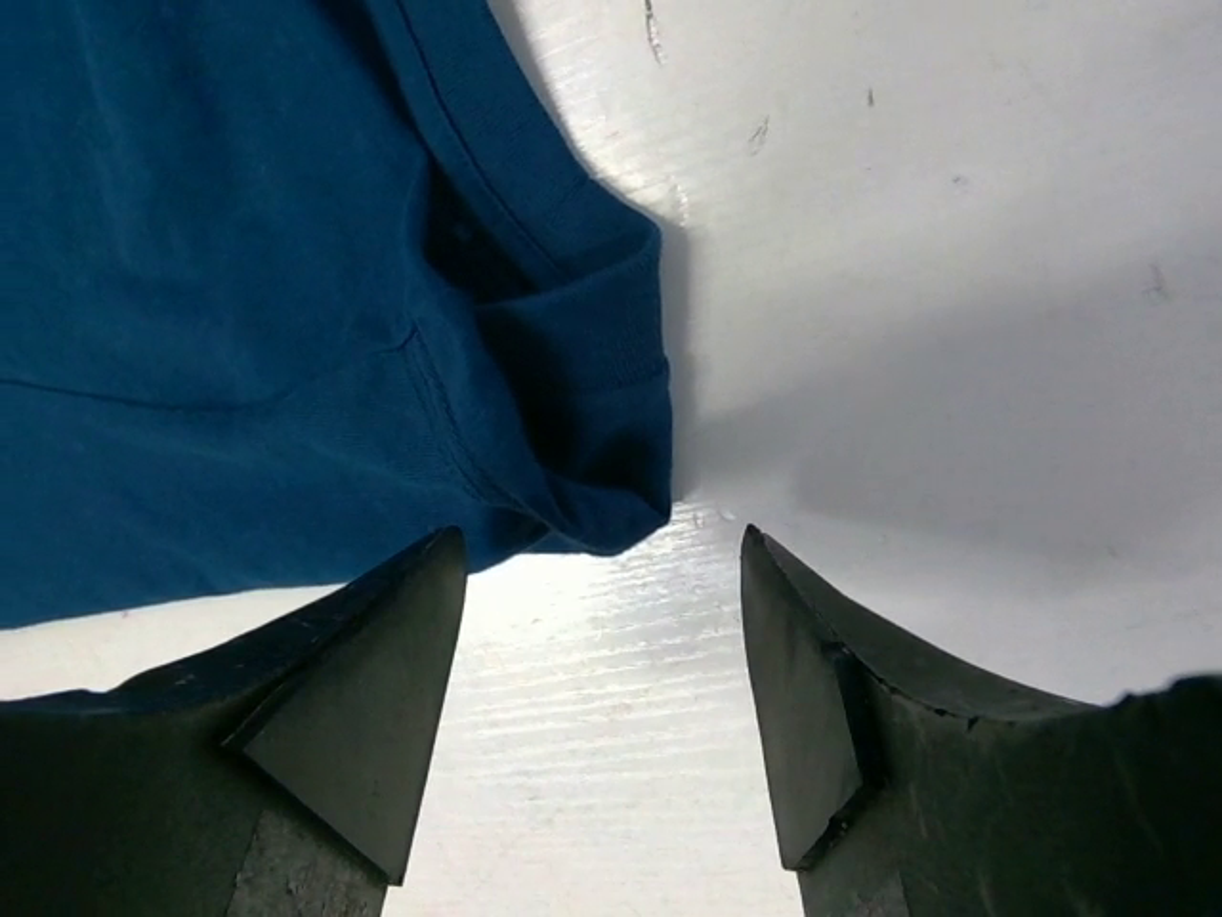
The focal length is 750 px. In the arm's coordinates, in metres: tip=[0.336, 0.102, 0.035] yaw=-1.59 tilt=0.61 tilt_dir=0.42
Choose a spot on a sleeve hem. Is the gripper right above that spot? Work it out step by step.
Sleeve hem: pixel (611, 480)
Spot straight below the gripper: (614, 529)
Gap right in the picture ≈ -0.003 m
Gap up in the picture ≈ 0.006 m
Picture right, in the arm's axes = (cos(yaw), sin(yaw)) = (cos(-1.59), sin(-1.59)) = (-0.019, -1.000)
Picture up, in the arm's axes = (-sin(yaw), cos(yaw)) = (1.000, -0.019)
Move = gap right × picture right + gap up × picture up = -0.003 × (-0.019, -1.000) + 0.006 × (1.000, -0.019) = (0.006, 0.003) m
New position = tip + move = (0.336, 0.102) + (0.006, 0.003) = (0.342, 0.105) m
Distance to move = √(0.006² + 0.003²) = 0.007 m
Lined up (within 0.02 m)? 0.007 < 0.02, so yes
